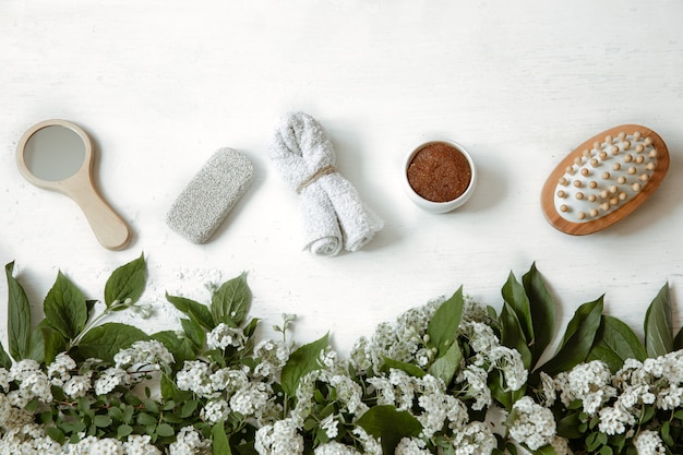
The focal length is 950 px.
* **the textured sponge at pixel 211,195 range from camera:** 89.1 centimetres
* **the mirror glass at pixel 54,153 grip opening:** 5.8 centimetres
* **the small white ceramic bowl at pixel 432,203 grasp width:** 6.7 centimetres
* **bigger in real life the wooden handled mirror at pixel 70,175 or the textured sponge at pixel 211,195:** the wooden handled mirror
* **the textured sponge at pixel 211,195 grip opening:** 4.6 centimetres
